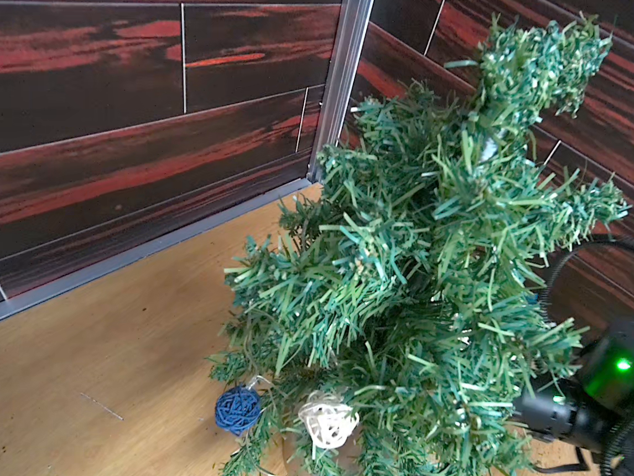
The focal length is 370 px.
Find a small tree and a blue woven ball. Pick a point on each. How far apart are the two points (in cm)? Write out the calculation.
Small tree: pixel (390, 312), depth: about 19.5 cm
Blue woven ball: pixel (239, 402), depth: about 25.4 cm
Gap in the image plane: about 11.6 cm
Depth gap = 25.4 - 19.5 = 5.9 cm
Distance = sqrt(gap in the image plane^2 + depth gap^2) = sqrt(11.6^2 + 5.9^2) = 13.0 cm
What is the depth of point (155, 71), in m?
0.393
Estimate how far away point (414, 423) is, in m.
0.182
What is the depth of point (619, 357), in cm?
28.5
